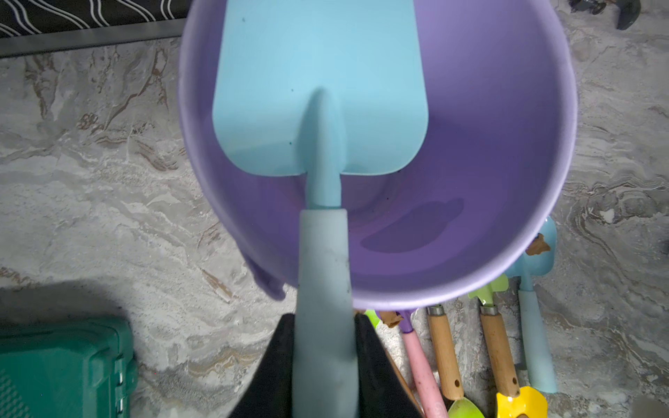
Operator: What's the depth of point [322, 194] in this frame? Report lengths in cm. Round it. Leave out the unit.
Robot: 9
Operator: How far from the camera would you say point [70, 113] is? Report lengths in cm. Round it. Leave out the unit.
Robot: 27
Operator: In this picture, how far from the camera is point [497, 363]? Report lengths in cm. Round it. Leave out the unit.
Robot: 27
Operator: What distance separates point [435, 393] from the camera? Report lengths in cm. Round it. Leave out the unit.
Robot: 26
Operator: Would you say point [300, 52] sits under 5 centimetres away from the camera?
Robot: no
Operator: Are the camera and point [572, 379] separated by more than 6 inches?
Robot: yes
